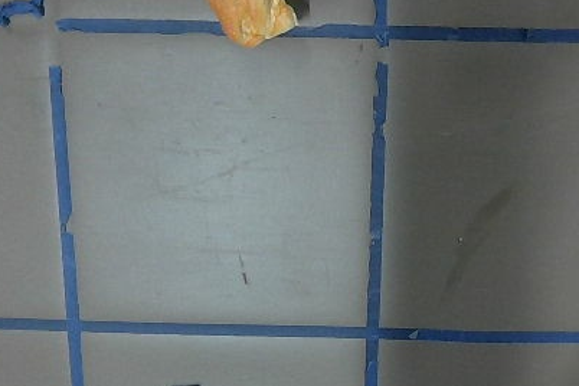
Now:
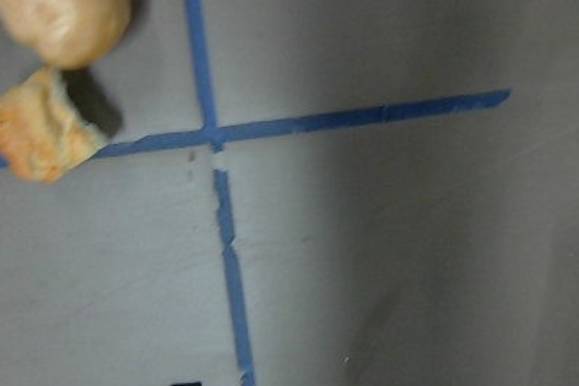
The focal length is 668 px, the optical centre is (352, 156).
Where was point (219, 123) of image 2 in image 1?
[388, 22]
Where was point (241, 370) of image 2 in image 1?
[371, 235]
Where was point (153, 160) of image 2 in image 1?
[328, 46]
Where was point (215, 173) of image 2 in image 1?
[378, 65]
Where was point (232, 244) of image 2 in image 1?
[382, 127]
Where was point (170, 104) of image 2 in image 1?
[349, 0]
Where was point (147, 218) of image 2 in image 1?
[314, 94]
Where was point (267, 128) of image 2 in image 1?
[427, 32]
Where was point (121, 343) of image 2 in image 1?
[273, 198]
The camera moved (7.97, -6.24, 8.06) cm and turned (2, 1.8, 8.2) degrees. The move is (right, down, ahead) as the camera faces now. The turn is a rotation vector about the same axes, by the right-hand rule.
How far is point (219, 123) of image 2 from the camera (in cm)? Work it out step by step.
In image 1: (388, 22)
Lens distortion: small
With the camera's turn undone = (388, 22) rotated by (-2, -1.8, -8.2) degrees = (349, 44)
Disparity in x = 349 - 219 = 130 px
Pixels from centre = 349 - 352 = -3 px
Depth = (focal length · move right - pixels from centre · move ahead) / disparity = (668 · 7.97 - (-3) · 8.06) / 130 = (5323.96 - (-24.18)) / 130 = 5348.14 / 130 = 41.1 cm
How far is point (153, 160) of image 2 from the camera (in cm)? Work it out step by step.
In image 1: (328, 46)
Lens distortion: small
With the camera's turn undone = (328, 46) rotated by (-2, -1.8, -8.2) degrees = (293, 76)
Disparity in x = 293 - 153 = 140 px
Pixels from centre = 293 - 352 = -59 px
Depth = (focal length · move right - pixels from centre · move ahead) / disparity = (668 · 7.97 - (-59) · 8.06) / 140 = (5323.96 - (-475.54)) / 140 = 5799.5 / 140 = 41.4 cm
